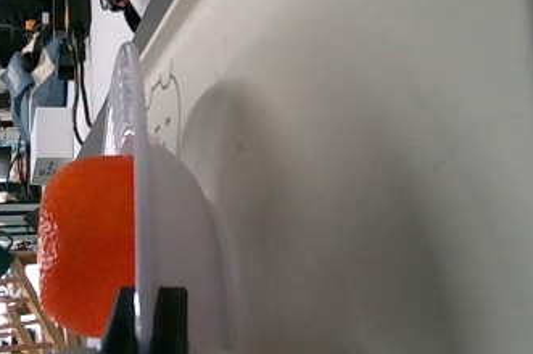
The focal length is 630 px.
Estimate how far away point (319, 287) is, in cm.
18.1
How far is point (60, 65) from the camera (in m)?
1.11
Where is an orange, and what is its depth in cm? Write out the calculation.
Position in the image: (87, 222)
Edges: (86, 158), (86, 335)
Size in pixels = 335 − 158 = 177 px
Actual size ≈ 5.8 cm
Depth = focal length × actual size / size in pixels = 630 × 5.8 / 177 = 20.6 cm
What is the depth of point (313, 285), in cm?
18.5
